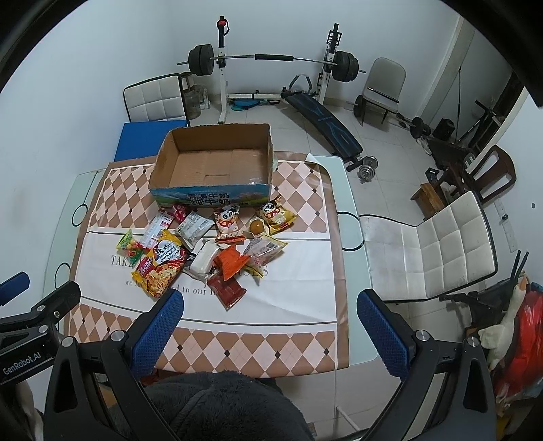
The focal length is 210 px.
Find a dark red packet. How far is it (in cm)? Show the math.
Position in the image: (229, 290)
Opposite edges: (216, 296), (235, 278)
Apparent size = sqrt((235 - 216)**2 + (296 - 278)**2) = 26 px
Physical size ~ 6.8 cm
Distance from the camera = focal length * physical size / apparent size = 210 * 6.8 / 26 = 54.9 cm
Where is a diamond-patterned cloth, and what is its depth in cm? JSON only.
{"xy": [238, 343], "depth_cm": 46.7}
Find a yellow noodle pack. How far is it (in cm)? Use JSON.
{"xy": [160, 271], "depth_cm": 49.4}
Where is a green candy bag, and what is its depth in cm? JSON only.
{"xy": [128, 243], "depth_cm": 52.1}
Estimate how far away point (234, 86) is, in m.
2.03
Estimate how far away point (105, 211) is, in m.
0.60
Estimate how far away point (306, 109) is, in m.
1.91
